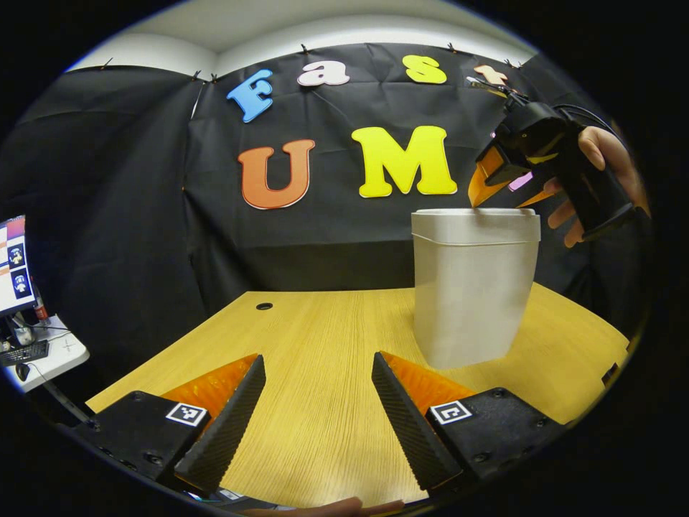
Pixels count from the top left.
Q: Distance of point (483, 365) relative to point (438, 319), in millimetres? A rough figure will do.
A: 152 mm
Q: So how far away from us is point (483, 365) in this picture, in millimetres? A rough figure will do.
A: 311 mm
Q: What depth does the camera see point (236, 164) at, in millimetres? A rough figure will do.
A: 738 mm
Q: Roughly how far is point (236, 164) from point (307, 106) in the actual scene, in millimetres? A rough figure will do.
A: 382 mm
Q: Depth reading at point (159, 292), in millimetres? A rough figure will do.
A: 631 mm
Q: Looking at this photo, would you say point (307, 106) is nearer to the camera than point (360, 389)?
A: no
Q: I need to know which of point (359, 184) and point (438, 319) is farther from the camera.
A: point (359, 184)
